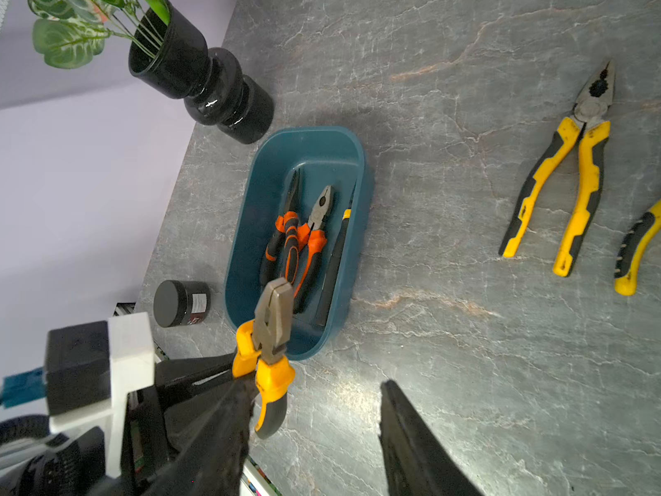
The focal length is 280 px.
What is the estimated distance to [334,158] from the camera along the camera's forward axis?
0.368 metres

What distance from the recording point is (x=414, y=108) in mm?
336

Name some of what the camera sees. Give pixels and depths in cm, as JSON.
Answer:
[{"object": "white label", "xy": [201, 304], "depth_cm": 44.2}, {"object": "small black jar", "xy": [174, 303], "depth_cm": 41.1}]

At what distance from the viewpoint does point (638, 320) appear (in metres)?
0.231

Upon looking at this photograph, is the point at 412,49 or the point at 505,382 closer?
the point at 505,382

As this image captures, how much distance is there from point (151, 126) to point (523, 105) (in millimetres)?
626

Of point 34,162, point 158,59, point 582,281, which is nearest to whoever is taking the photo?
point 582,281

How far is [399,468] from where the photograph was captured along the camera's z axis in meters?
0.078

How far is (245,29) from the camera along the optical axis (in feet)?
1.674

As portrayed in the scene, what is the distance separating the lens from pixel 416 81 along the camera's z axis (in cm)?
34.0

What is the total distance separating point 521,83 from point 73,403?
41.4 cm

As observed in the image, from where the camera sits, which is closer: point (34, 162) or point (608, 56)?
point (608, 56)

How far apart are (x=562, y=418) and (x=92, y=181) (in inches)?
29.00

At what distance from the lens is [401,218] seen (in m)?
0.326

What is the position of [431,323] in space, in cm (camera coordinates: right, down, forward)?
(10.3, 7.3, 29.7)

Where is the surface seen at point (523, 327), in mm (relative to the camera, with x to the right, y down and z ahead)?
(171, 66, 262)

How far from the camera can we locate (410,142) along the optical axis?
1.093ft

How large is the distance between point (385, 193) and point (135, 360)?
286 millimetres
